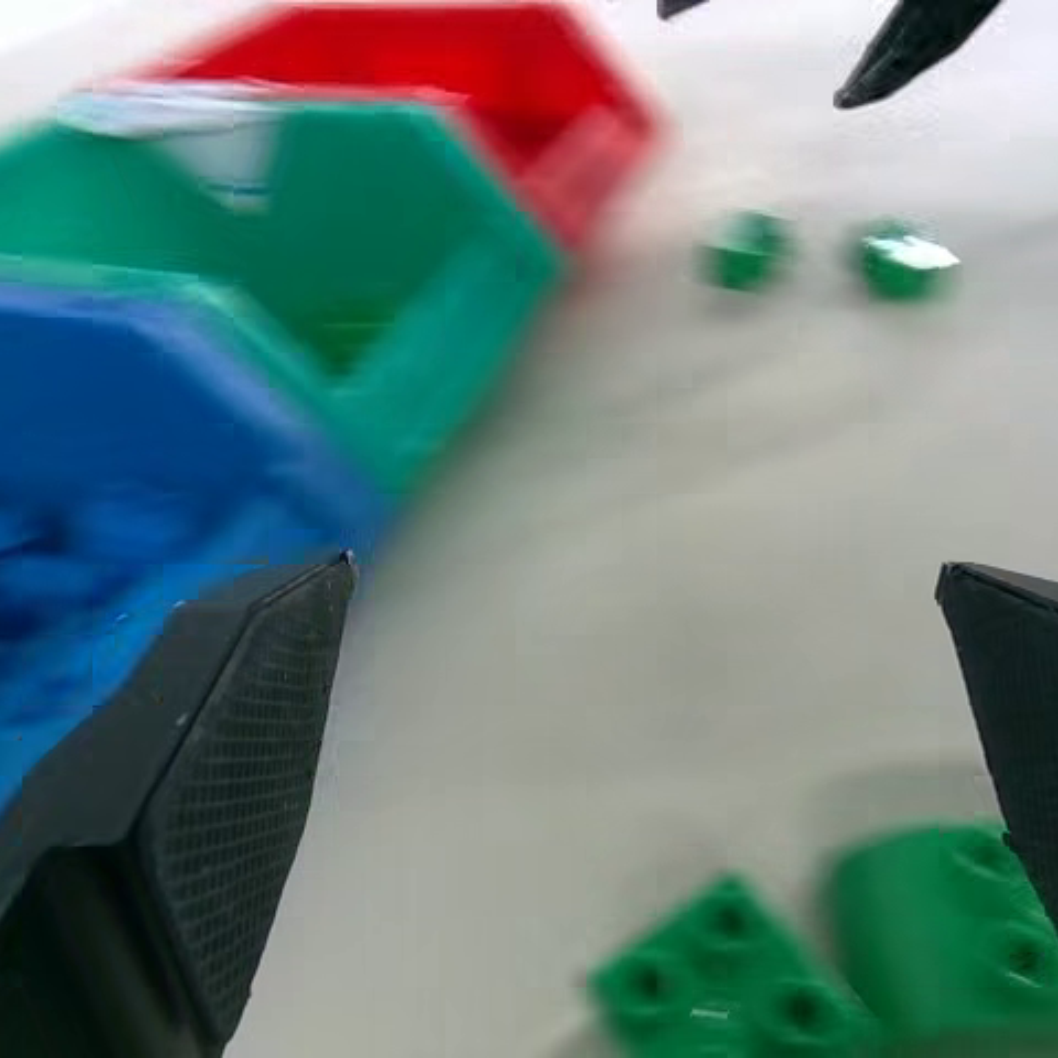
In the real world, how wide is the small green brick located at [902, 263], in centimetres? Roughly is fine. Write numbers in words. Three centimetres.
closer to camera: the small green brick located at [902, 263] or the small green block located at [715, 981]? The small green block.
